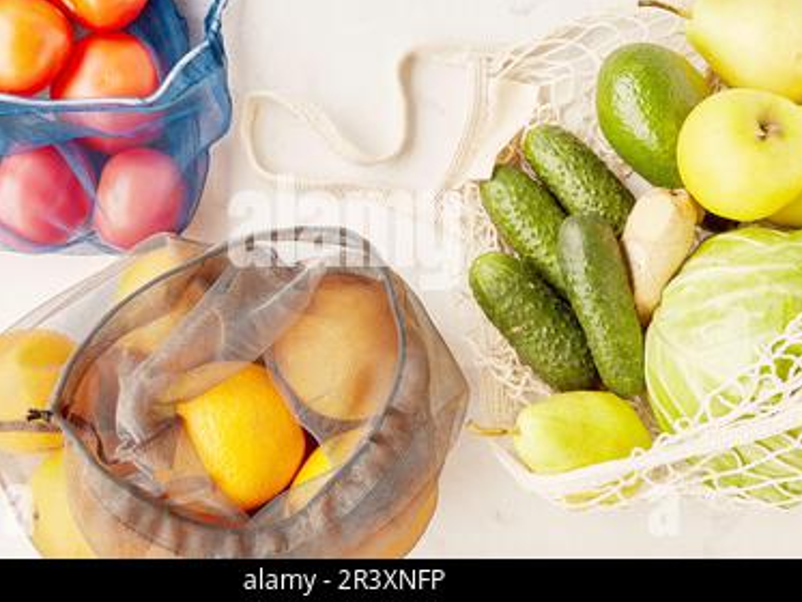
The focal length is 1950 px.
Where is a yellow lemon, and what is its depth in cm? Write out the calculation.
Location: (246, 435)
Opposite edges: (216, 364), (269, 499)
Size in pixels = sqrt((269 - 216)^2 + (499 - 364)^2) = 145 px
Actual size ≈ 7.8 cm
Depth = focal length * actual size / size in pixels = 1950 * 7.8 / 145 = 104.9 cm
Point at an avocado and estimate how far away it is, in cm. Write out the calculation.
Location: (648, 108)
Opposite edges: (643, 44), (652, 183)
Size in pixels = sqrt((652 - 643)^2 + (183 - 44)^2) = 139 px
Actual size ≈ 7.9 cm
Depth = focal length * actual size / size in pixels = 1950 * 7.9 / 139 = 110.8 cm
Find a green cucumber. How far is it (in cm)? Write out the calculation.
Location: (603, 302)
Opposite edges: (579, 216), (631, 396)
Size in pixels = sqrt((631 - 579)^2 + (396 - 216)^2) = 187 px
Actual size ≈ 10.5 cm
Depth = focal length * actual size / size in pixels = 1950 * 10.5 / 187 = 109.5 cm
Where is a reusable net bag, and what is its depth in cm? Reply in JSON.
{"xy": [222, 403], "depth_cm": 105.3}
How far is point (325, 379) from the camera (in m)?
1.06
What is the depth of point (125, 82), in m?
1.14
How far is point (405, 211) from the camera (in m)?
1.20
